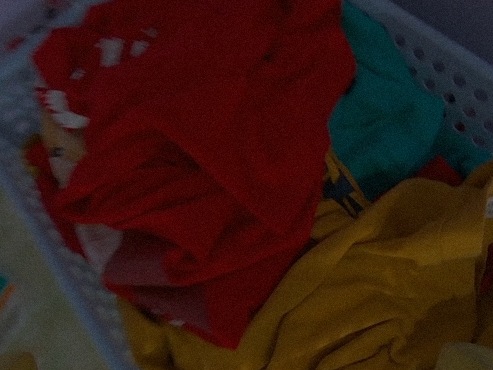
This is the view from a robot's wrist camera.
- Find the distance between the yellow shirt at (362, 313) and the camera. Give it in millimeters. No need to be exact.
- About 204 millimeters.
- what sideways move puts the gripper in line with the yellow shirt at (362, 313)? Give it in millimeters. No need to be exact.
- Right 65 millimeters.
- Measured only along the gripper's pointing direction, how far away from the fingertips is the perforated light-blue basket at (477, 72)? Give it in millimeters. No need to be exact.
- About 165 millimeters.
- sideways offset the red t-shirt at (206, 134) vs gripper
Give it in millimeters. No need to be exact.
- Left 13 millimeters.
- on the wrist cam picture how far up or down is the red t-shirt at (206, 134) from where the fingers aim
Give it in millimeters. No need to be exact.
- Up 22 millimeters.
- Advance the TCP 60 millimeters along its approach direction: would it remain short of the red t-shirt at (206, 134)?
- Yes.
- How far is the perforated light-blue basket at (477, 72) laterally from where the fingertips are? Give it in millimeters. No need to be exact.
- Right 136 millimeters.
